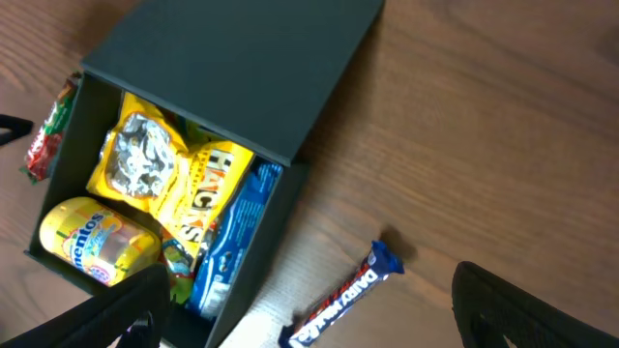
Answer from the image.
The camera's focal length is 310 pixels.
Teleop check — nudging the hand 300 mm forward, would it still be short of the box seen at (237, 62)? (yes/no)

no

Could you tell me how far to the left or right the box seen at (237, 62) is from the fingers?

left: 2.3 in

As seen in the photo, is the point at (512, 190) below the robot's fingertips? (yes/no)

no

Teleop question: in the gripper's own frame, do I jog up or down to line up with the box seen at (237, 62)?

up

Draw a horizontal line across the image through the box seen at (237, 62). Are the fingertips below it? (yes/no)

yes

